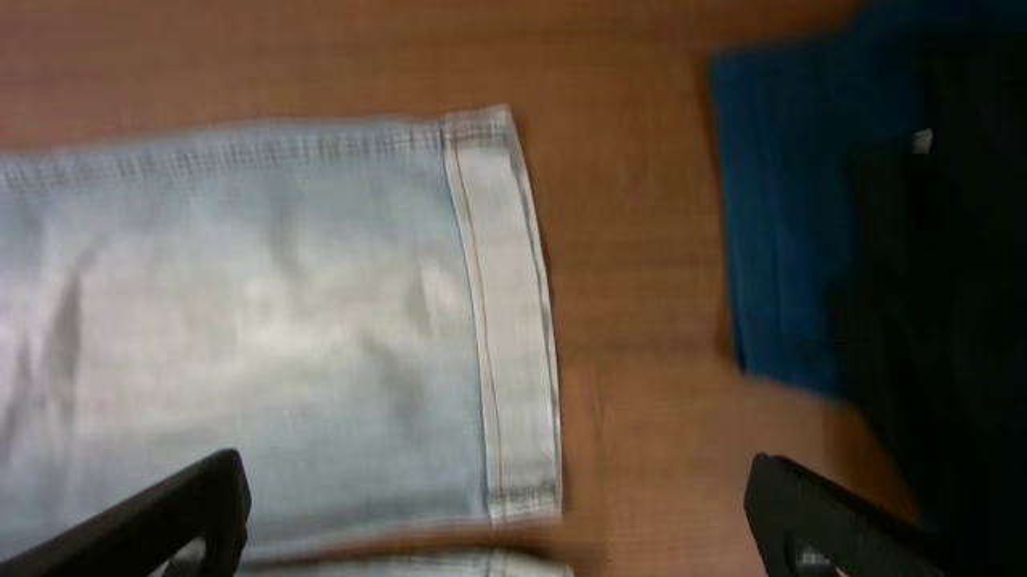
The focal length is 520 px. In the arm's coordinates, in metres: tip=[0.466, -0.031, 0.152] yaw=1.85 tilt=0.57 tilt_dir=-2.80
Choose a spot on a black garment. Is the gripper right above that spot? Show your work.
Black garment: at (928, 311)
Going straight down, the gripper lands at: (523, 403)
Offset right in the picture ~ 0.169 m
Offset up in the picture ~ 0.042 m
Picture right, in the arm's axes = (cos(yaw), sin(yaw)) = (cos(1.85), sin(1.85)) = (-0.276, 0.961)
Picture up, in the arm's axes = (-sin(yaw), cos(yaw)) = (-0.961, -0.276)
Move = offset right * picture right + offset up * picture up = 0.169 * (-0.276, 0.961) + 0.042 * (-0.961, -0.276) = (-0.087, 0.151) m
New position = tip + move = (0.466, -0.031) + (-0.087, 0.151) = (0.379, 0.120) m
Length of the move = sqrt((-0.087)**2 + 0.151**2) = 0.174 m
Lined up (within 0.02 m)? 0.174 >= 0.02, so no
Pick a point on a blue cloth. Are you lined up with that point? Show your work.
Blue cloth: at (819, 96)
Going straight down, the gripper lands at: (523, 403)
Offset right in the picture ~ 0.144 m
Offset up in the picture ~ 0.149 m
Picture right, in the arm's axes = (cos(yaw), sin(yaw)) = (cos(1.85), sin(1.85)) = (-0.276, 0.961)
Picture up, in the arm's axes = (-sin(yaw), cos(yaw)) = (-0.961, -0.276)
Move = offset right * picture right + offset up * picture up = 0.144 * (-0.276, 0.961) + 0.149 * (-0.961, -0.276) = (-0.183, 0.097) m
New position = tip + move = (0.466, -0.031) + (-0.183, 0.097) = (0.283, 0.066) m
Length of the move = sqrt((-0.183)**2 + 0.097**2) = 0.207 m
Lined up (within 0.02 m)? 0.207 >= 0.02, so no
